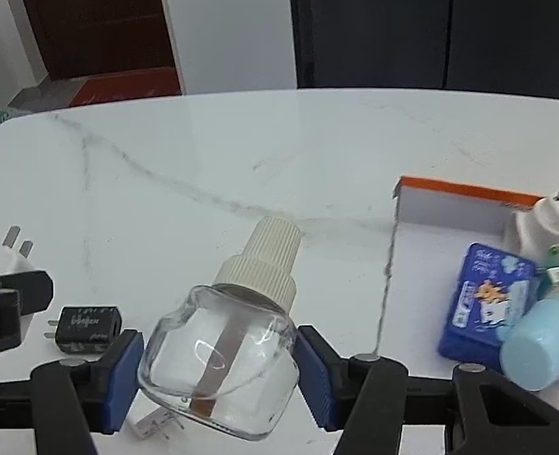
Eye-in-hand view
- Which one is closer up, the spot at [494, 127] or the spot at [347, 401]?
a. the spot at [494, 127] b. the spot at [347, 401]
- b. the spot at [347, 401]
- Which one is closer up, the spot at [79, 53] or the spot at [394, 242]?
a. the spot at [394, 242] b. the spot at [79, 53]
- a. the spot at [394, 242]
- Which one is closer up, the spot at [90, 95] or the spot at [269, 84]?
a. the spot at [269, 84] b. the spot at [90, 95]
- a. the spot at [269, 84]
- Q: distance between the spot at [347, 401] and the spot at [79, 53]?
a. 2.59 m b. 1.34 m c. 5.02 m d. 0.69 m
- a. 2.59 m
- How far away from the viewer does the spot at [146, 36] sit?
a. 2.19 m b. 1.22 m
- a. 2.19 m
